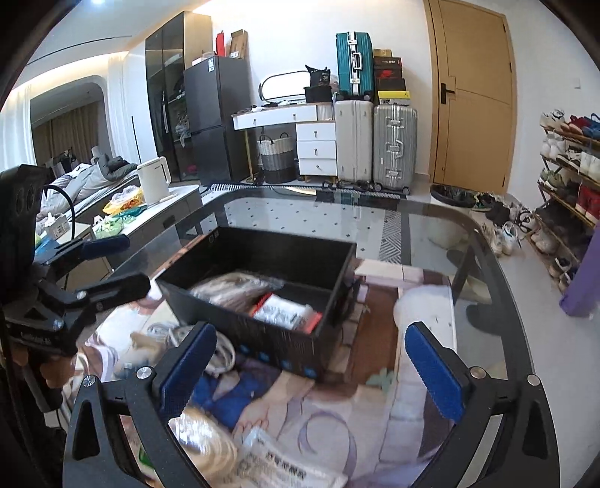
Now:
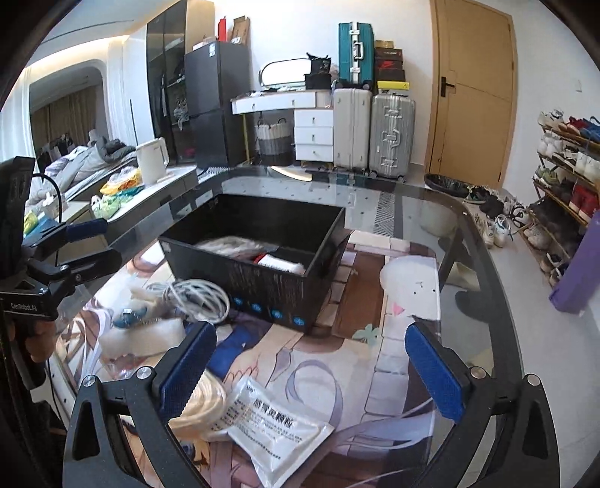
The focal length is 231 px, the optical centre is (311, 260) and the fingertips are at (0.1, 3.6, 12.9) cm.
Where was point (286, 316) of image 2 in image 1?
[295, 365]
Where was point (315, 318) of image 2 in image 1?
[327, 364]
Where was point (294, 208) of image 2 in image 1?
[301, 245]
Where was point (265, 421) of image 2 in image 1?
[278, 474]
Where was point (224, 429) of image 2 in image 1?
[237, 482]
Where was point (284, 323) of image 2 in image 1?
[293, 371]
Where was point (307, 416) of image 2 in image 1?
[320, 467]
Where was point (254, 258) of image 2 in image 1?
[259, 298]
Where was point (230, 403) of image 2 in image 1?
[241, 457]
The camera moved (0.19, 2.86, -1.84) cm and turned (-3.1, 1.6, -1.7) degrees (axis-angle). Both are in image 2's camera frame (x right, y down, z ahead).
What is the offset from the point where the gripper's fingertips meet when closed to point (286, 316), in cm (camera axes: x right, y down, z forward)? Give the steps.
Same point in image 1: (295, 365)
Lens distortion: too large to triangulate
Depth by eye ≈ 20.0 cm
Right of the camera ≈ -2.2 cm
Down from the camera ≈ 5.0 cm
From the fingertips = (right, down, depth) − fingertips = (-2.2, 5.0, 20.0) − (0.1, 3.6, 12.9) = (-2.3, 1.4, 7.1) cm
If I closed now, would that point be between the fingertips? no
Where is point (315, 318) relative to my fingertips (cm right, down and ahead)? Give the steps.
Same point in image 1: (327, 364)
Lens distortion: too large to triangulate
Depth by eye ≈ 21.5 cm
Right of the camera = (x − centre x) × depth ÷ focal length = (315 − 311) × 21.5 ÷ 231 = 0.4 cm
Down from the camera = (y − centre y) × depth ÷ focal length = (318 − 260) × 21.5 ÷ 231 = 5.4 cm
From the fingertips = (right, down, depth) − fingertips = (0.4, 5.4, 21.5) − (0.1, 3.6, 12.9) = (0.3, 1.8, 8.6) cm
If I closed now, would that point be between the fingertips? no
